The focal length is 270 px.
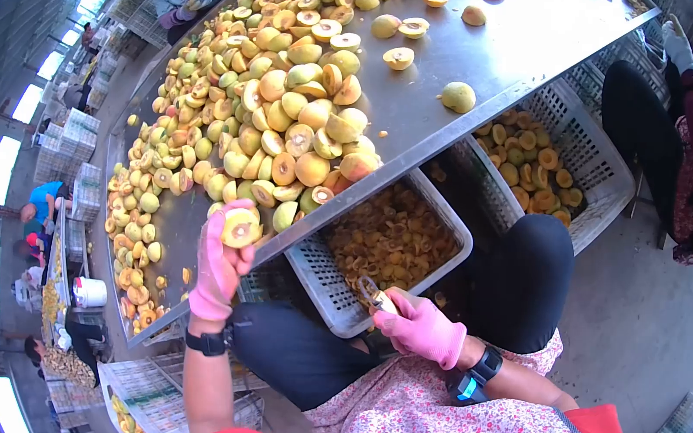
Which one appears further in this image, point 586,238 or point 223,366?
point 586,238

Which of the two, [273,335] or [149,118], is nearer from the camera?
[273,335]

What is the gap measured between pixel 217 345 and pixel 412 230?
0.549m

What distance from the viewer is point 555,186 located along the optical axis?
0.639 m

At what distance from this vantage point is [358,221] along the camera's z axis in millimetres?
831

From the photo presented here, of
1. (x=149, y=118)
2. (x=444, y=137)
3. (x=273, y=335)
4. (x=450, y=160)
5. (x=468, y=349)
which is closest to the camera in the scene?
(x=468, y=349)

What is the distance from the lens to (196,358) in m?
0.297

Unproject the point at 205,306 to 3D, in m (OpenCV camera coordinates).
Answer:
(-0.187, 0.120, 0.305)

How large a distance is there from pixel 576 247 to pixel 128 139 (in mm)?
1670

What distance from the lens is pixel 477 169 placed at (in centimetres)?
65.1

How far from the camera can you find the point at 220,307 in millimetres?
319

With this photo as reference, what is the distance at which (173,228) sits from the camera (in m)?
0.634

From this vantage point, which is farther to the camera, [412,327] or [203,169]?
[203,169]

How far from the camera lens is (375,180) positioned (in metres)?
0.394

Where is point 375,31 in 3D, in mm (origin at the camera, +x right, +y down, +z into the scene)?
(64, -413, 495)

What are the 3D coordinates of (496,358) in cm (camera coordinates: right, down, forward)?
(20.1, 19.2, 28.2)

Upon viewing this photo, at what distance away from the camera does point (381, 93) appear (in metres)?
0.482

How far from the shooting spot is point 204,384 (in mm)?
285

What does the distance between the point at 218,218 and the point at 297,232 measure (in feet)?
0.478

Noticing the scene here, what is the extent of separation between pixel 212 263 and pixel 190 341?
0.126 meters

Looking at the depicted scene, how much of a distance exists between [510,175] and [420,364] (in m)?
0.569

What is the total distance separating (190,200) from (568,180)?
1092 mm

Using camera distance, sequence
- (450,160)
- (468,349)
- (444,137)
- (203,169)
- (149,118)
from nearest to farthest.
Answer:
(468,349), (444,137), (203,169), (450,160), (149,118)
